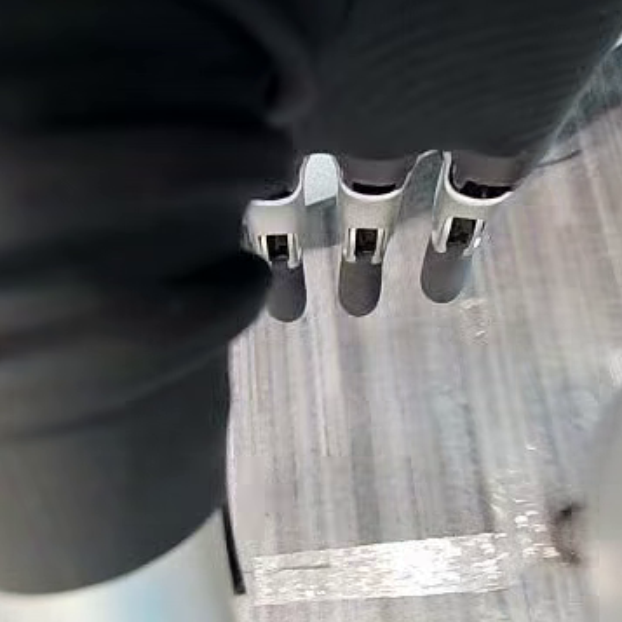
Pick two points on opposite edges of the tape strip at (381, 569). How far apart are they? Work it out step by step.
Real size: about 5.7 cm
Edge pixels: (380, 545), (384, 598)
Size in pixels = sqrt((384 - 380)^2 + (598 - 545)^2) = 53 px
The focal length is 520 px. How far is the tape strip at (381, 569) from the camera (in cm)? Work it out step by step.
Distance = focal length * real size / size in pixels = 520 * 5.7 / 53 = 55.9 cm
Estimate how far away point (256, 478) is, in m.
0.687
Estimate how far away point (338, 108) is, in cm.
6.6
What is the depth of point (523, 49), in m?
0.063
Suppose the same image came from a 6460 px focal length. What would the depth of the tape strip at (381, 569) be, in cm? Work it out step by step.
Distance = focal length * real size / size in pixels = 6460 * 5.7 / 53 = 694.8 cm
